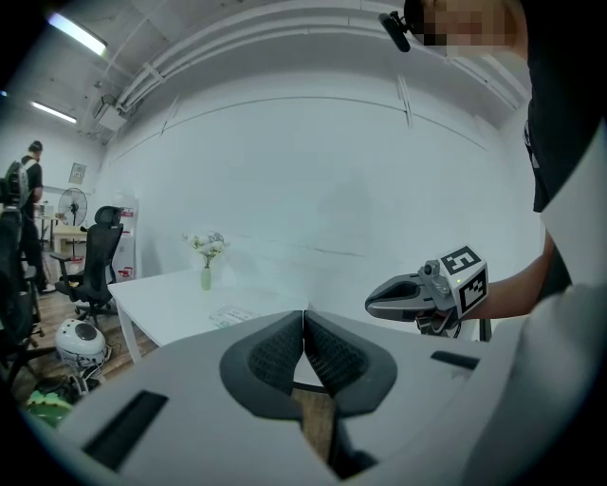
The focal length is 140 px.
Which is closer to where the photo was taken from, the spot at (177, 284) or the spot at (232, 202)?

spot at (177, 284)

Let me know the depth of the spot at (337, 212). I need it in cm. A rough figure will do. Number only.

81

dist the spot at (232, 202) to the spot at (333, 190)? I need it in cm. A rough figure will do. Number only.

67

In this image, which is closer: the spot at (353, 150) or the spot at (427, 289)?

spot at (427, 289)

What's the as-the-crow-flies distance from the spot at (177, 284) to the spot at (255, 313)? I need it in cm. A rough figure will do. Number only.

53

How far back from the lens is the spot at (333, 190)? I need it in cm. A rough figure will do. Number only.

81

